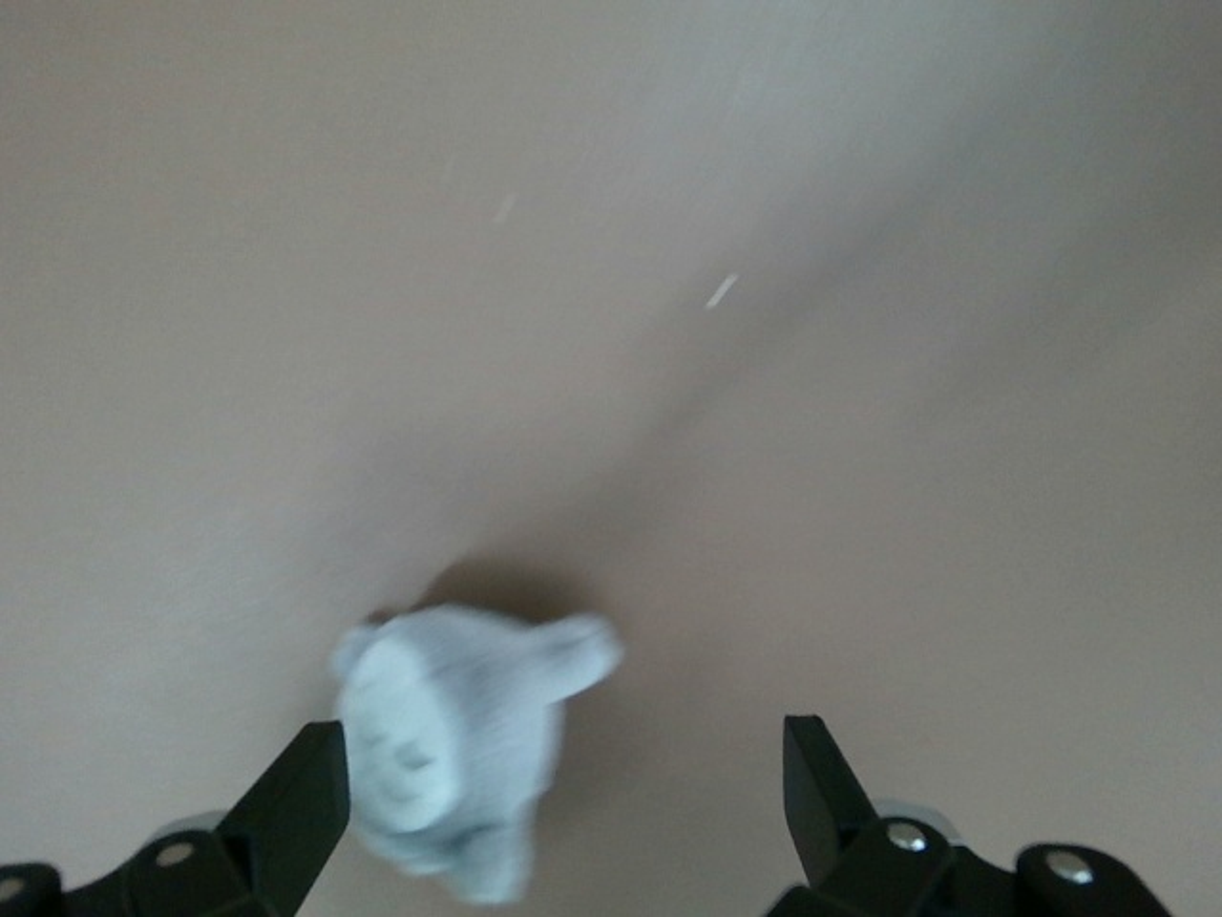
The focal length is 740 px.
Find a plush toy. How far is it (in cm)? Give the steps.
Location: (451, 688)
Edge pixels: (391, 861), (494, 614)
Span in the image = sqrt((494 - 391)^2 + (861 - 614)^2) = 268 px
Physical span ≈ 9.4 cm
Distance = focal length * physical span / span in the image = 740 * 9.4 / 268 = 26.0 cm
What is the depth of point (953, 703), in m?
0.31
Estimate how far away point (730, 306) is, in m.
0.28
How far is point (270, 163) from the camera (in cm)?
26.9
